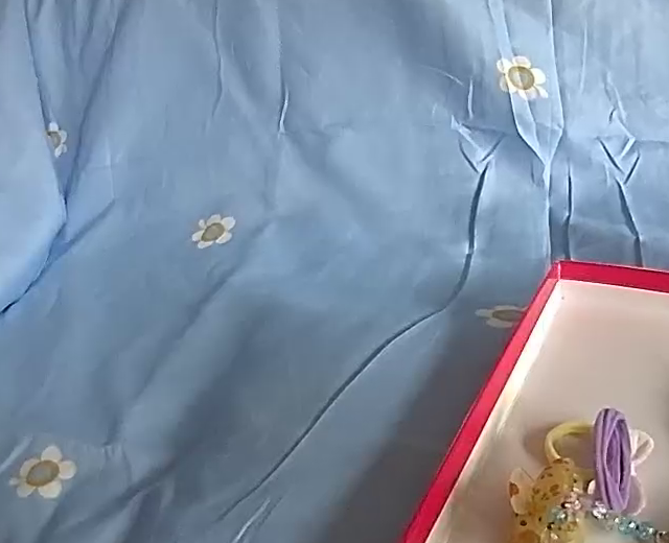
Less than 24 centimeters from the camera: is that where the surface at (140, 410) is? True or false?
False
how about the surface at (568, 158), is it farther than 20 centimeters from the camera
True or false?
True
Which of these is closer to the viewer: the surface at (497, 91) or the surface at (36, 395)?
The surface at (36, 395)
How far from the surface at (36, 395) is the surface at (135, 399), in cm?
Approximately 11.1 centimeters
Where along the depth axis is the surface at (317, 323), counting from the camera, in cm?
Approximately 45.5 centimeters
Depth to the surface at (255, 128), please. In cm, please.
Approximately 65.8 centimeters
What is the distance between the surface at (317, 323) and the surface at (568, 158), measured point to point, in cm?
Approximately 27.7 centimeters
